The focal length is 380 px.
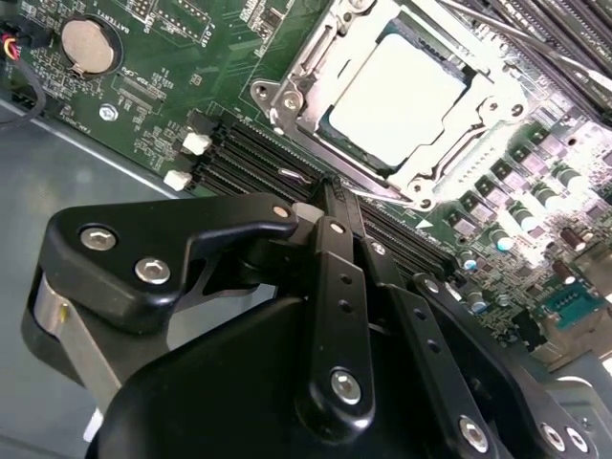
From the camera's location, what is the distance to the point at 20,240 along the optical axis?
201mm

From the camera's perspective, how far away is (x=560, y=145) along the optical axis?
0.535 feet

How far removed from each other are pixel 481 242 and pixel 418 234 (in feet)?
0.11

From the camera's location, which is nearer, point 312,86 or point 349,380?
point 349,380

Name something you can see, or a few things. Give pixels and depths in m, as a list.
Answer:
- cpu (402, 97): 0.153 m
- round coin battery (84, 43): 0.149 m

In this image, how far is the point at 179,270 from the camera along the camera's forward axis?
0.254 feet

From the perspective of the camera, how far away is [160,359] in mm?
64

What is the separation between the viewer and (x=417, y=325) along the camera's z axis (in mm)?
90

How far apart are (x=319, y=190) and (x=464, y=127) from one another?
0.07m

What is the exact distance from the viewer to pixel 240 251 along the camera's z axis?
0.11 m

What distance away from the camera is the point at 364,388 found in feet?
0.22

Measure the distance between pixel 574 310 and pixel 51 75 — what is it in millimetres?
289

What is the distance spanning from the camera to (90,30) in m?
0.15

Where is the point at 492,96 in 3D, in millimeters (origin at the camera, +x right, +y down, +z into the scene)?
(77, -54, 155)

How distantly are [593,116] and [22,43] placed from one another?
233mm

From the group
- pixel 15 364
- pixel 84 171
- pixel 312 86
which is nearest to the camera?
pixel 312 86

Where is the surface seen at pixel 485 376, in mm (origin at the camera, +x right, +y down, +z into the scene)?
(46, 38, 96)

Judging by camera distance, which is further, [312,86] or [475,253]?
[475,253]
